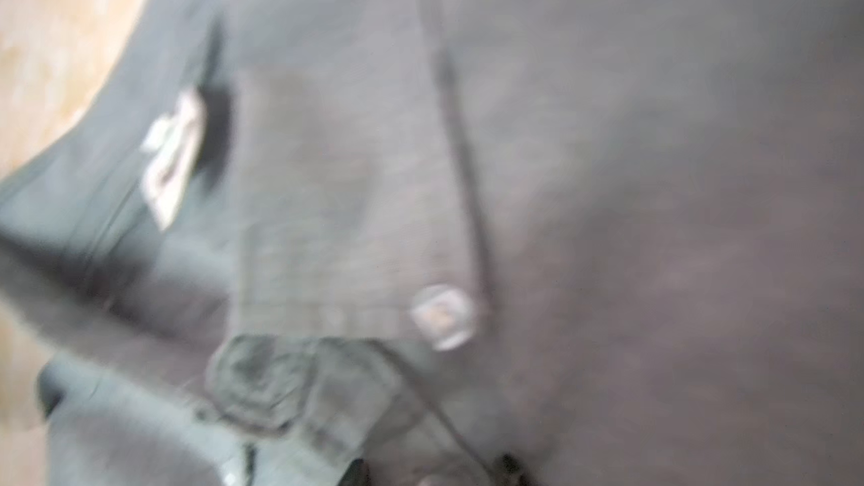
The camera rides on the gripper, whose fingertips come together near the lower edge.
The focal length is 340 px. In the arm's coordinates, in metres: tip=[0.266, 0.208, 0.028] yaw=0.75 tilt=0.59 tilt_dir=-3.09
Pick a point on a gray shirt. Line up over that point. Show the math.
Gray shirt: at (630, 157)
Spot straight below the gripper: (424, 478)
Gap right in the picture ≈ 0.047 m
Gap up in the picture ≈ 0.079 m
Picture right, in the arm's axes = (cos(yaw), sin(yaw)) = (cos(0.75), sin(0.75)) = (0.732, 0.682)
Picture up, in the arm's axes = (-sin(yaw), cos(yaw)) = (-0.682, 0.732)
Move = gap right · picture right + gap up · picture up = 0.047 · (0.732, 0.682) + 0.079 · (-0.682, 0.732) = (-0.019, 0.090) m
New position = tip + move = (0.266, 0.208) + (-0.019, 0.090) = (0.247, 0.298) m
Length of the move = √((-0.019)² + 0.090²) = 0.092 m
Already lined up (within 0.02 m)? 0.092 ≥ 0.02, so no
